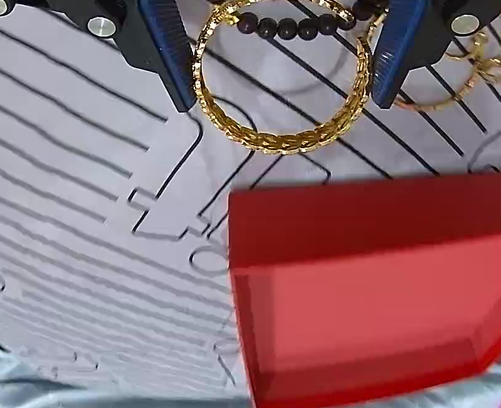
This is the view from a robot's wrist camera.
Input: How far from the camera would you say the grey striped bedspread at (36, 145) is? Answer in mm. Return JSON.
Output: {"estimate_mm": 169}
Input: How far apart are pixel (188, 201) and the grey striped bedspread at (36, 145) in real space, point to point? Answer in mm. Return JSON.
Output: {"estimate_mm": 85}
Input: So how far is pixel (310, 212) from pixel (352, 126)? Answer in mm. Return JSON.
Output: {"estimate_mm": 46}
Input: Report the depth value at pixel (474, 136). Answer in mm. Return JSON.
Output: {"estimate_mm": 179}
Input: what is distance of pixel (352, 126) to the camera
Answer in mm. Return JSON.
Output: {"estimate_mm": 174}
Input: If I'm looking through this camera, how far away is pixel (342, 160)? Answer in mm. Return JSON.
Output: {"estimate_mm": 187}
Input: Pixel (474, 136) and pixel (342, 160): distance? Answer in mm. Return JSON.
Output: {"estimate_mm": 76}
